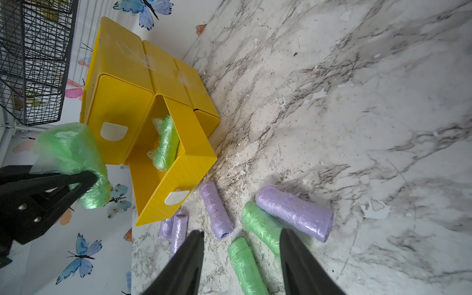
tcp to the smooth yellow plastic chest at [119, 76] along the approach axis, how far The smooth yellow plastic chest at [119, 76]: 7.7in.
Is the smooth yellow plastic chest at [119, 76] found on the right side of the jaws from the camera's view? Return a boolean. False
